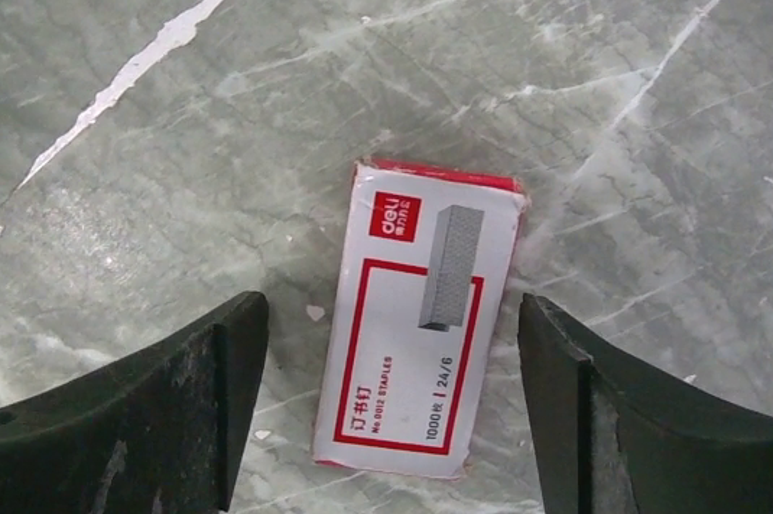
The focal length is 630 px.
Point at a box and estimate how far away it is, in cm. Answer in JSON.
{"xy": [432, 230], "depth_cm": 14.3}
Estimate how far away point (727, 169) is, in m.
0.153
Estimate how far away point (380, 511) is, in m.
0.165
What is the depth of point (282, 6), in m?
0.142
